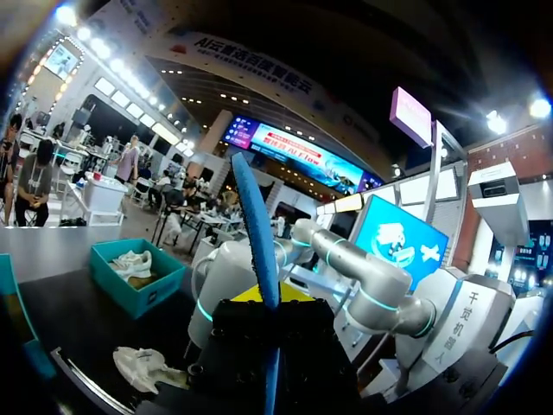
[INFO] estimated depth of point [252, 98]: 16.2 feet
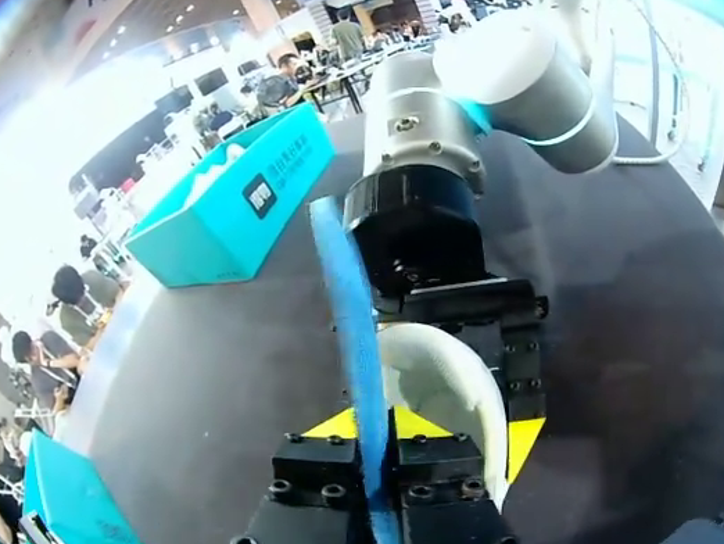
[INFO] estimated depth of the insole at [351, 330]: 0.3 feet
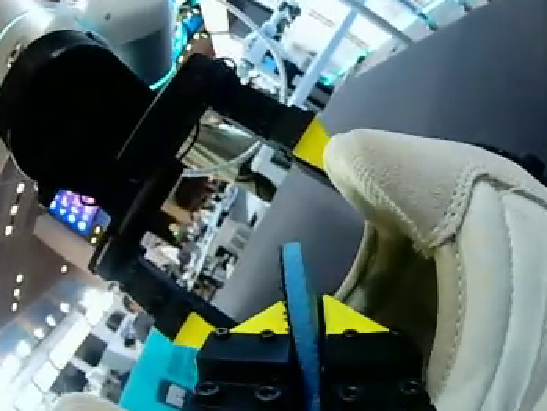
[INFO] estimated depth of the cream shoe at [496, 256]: 0.2 feet
